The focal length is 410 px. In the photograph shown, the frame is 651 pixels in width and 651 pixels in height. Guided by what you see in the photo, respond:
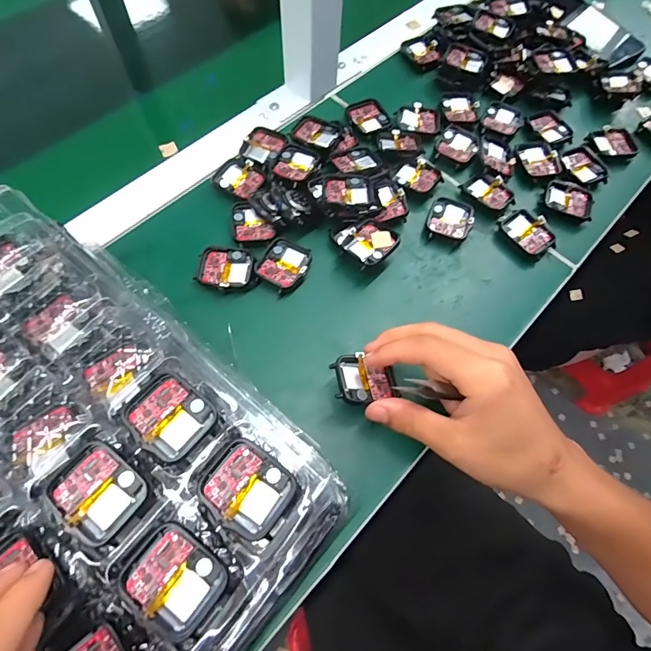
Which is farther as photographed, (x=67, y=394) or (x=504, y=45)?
(x=504, y=45)

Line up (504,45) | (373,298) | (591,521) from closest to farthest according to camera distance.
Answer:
(591,521), (373,298), (504,45)

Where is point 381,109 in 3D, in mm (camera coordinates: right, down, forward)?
(57, -218, 411)

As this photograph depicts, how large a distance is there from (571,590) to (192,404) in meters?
0.372

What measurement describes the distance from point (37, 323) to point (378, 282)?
24.4 cm

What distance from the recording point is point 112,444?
0.687 ft

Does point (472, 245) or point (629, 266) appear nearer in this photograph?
point (472, 245)

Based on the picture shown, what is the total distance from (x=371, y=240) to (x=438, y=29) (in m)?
0.299

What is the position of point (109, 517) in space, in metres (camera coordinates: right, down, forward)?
(-0.106, 0.094, 0.200)

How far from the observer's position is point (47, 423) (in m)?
0.219

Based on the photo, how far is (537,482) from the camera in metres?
0.250

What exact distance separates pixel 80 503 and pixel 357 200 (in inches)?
11.05

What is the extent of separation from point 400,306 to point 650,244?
1.728 feet

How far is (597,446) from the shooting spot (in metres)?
1.038

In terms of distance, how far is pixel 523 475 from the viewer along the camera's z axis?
24.8 cm

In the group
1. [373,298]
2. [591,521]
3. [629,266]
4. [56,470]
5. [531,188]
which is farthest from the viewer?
[629,266]

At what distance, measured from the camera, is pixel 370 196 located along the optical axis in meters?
0.347

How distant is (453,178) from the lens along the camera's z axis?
0.394 metres

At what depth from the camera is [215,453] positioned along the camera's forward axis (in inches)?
8.44

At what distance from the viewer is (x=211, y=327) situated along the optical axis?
0.306 metres

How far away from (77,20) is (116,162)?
216 mm

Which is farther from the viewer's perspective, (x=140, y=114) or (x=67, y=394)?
(x=140, y=114)

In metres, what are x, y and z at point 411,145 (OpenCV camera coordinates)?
(0.082, -0.172, 0.389)
